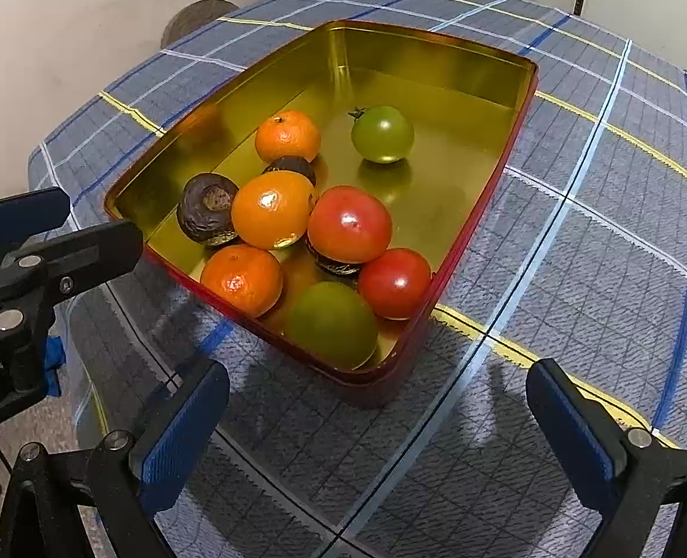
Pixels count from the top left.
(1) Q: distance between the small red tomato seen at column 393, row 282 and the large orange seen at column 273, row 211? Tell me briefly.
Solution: Around 2.3 in.
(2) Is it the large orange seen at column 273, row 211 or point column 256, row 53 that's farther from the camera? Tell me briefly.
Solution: It would be point column 256, row 53.
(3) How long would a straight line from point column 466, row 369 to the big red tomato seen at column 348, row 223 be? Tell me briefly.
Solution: Approximately 3.2 in.
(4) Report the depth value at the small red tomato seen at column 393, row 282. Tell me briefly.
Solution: I'd estimate 5.7 in.
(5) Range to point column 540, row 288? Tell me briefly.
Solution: Somewhere near 6.3 in.
